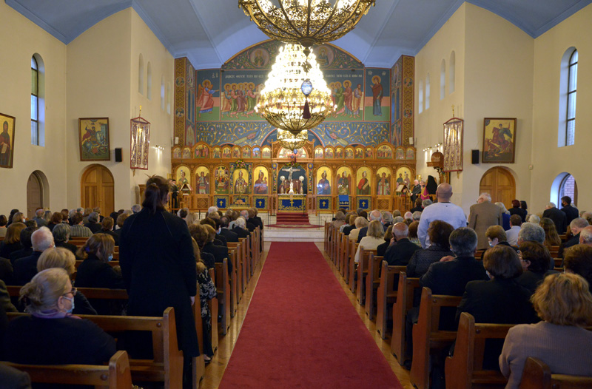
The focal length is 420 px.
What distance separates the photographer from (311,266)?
9.18m

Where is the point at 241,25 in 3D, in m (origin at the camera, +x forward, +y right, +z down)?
(20.05, -2.58, -8.01)

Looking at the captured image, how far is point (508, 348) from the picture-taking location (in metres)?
2.12

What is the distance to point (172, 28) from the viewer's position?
17.4 metres

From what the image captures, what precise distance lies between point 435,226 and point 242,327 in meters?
2.69

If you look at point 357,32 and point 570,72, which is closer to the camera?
point 570,72

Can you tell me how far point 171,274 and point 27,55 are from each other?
12.7 meters

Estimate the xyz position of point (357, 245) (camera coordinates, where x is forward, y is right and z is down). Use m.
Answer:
(6.96, 1.01, 0.83)

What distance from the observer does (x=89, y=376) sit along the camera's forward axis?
76.7 inches

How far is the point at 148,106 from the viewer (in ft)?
54.3

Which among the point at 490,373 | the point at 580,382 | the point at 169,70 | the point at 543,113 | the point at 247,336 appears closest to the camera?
the point at 580,382

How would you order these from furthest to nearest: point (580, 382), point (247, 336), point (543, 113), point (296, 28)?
point (543, 113) → point (296, 28) → point (247, 336) → point (580, 382)

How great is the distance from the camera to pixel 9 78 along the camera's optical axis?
38.1 ft

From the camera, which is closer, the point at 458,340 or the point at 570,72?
the point at 458,340

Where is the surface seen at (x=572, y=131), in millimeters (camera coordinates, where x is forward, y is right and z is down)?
(12211, 7979, -1827)

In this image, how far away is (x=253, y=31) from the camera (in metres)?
21.1

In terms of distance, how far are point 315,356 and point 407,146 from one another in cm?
1664

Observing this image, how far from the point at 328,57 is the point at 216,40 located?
241 inches

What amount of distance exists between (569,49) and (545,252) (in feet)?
39.1

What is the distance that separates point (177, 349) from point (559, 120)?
13353 millimetres

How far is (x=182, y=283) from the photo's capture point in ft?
9.53

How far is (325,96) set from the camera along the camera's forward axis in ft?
34.6

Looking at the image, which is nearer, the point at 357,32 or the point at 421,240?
the point at 421,240
